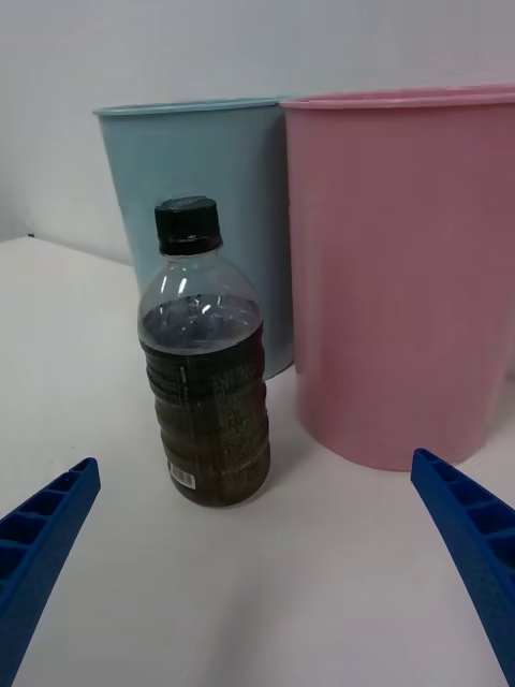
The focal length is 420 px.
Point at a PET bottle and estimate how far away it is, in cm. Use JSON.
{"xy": [204, 370], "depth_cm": 21.3}
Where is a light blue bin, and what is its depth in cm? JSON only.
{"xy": [252, 183], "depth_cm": 28.6}
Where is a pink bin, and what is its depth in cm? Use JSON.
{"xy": [408, 267], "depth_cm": 20.9}
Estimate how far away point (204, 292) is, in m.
0.209
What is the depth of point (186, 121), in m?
0.256
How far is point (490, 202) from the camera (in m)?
0.186
